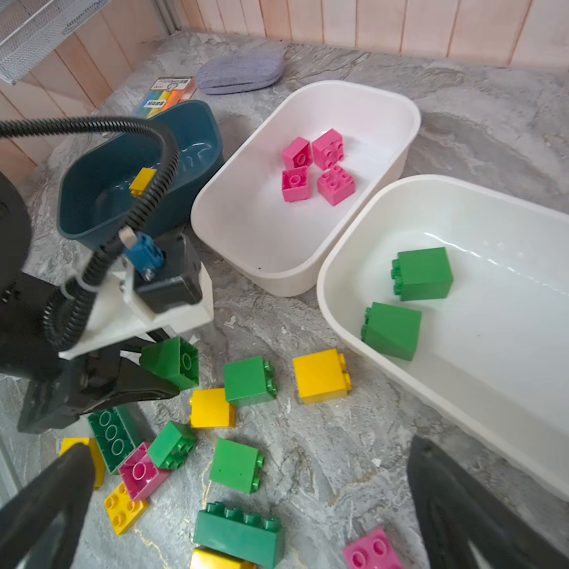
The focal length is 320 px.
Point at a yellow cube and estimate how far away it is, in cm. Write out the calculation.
Pixel: (323, 381)
Opposite edges: (297, 383), (346, 371)
Size in pixels = sqrt((346 - 297)**2 + (383 - 371)**2) = 50 px
Physical size ~ 4.1 cm
Depth = focal length * physical size / size in pixels = 320 * 4.1 / 50 = 26.2 cm
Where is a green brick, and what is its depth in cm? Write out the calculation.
Pixel: (422, 273)
Opposite edges: (419, 250), (424, 299)
Size in pixels = sqrt((424 - 419)**2 + (299 - 250)**2) = 49 px
Physical size ~ 4.1 cm
Depth = focal length * physical size / size in pixels = 320 * 4.1 / 49 = 26.8 cm
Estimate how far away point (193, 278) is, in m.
0.171
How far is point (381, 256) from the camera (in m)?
0.325
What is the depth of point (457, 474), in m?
0.074
